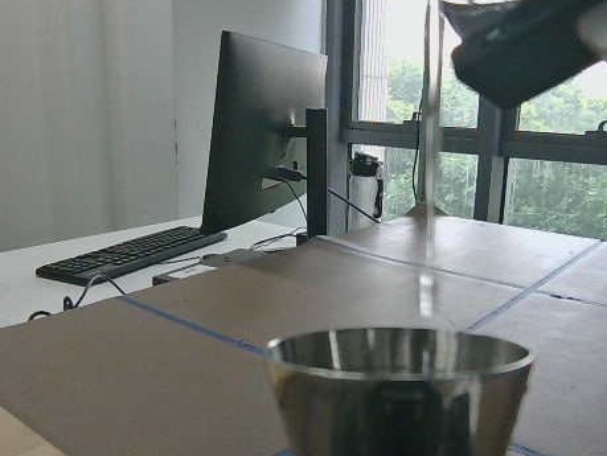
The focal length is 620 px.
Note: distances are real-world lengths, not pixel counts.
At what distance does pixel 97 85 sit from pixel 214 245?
4.489ft

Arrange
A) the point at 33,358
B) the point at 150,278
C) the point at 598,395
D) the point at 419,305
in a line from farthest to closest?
the point at 150,278 > the point at 419,305 > the point at 33,358 > the point at 598,395

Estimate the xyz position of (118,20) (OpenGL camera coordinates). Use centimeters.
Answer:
(-72.4, 81.4, -247.2)

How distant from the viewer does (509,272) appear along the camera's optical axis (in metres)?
0.944

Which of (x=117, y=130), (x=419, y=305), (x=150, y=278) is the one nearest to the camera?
(x=419, y=305)

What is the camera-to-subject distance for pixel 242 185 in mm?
1075

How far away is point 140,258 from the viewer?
1298mm

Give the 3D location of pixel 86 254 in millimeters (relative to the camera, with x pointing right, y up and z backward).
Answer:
(-452, -56, -1314)

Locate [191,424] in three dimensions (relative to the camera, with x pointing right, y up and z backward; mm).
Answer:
(-92, -161, -506)

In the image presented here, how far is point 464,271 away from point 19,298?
2.497ft

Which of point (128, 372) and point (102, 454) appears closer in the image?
point (102, 454)

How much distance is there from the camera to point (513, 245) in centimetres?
111.6

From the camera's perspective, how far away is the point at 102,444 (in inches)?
18.73

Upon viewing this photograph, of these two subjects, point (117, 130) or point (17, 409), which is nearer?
point (17, 409)

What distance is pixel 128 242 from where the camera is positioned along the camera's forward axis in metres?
1.420

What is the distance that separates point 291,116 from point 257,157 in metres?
0.159

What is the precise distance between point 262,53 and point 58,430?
28.28 inches

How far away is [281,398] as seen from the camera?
0.820ft

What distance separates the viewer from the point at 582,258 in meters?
1.038

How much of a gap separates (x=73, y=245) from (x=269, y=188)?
1.823ft

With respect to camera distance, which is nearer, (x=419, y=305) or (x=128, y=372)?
(x=128, y=372)

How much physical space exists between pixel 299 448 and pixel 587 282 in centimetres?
78.6

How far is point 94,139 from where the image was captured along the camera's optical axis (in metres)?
2.564
